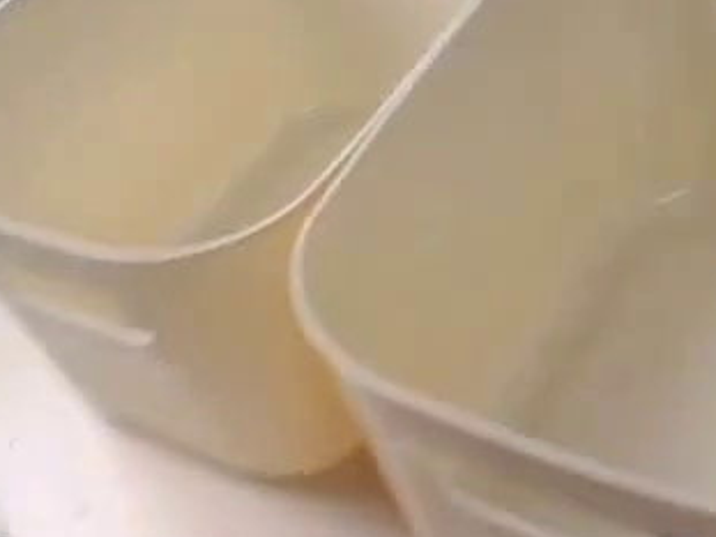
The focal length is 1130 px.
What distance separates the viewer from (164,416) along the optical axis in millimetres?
429

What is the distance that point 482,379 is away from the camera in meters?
0.430

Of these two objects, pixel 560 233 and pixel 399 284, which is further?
pixel 560 233

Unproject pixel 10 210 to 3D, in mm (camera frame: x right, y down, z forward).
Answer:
(-139, -23, 453)

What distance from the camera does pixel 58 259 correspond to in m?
0.346

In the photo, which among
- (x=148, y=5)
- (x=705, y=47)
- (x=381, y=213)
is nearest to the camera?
(x=381, y=213)

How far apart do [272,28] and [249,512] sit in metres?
0.248

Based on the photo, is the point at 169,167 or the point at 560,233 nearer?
the point at 560,233

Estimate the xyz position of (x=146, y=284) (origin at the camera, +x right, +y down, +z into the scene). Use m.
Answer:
(-0.062, 0.005, 0.332)

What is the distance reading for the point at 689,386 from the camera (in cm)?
42.6

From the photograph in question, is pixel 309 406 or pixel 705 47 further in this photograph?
pixel 705 47

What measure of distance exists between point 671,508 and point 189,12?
0.360 m

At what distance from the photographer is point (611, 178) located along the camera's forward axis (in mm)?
479

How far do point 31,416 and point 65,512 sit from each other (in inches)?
2.29

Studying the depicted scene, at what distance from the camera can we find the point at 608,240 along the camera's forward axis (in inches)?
18.88

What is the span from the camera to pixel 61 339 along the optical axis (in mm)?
417

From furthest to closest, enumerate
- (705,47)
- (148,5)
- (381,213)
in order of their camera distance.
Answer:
(148,5) > (705,47) > (381,213)

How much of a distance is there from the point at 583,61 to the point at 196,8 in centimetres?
18.8

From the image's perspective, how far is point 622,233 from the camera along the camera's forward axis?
19.00 inches

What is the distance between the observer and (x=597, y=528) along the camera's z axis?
10.67 inches

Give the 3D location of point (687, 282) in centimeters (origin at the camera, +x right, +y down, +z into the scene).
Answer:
(13.3, 0.6, 46.1)

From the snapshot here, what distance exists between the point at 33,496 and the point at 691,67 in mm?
315
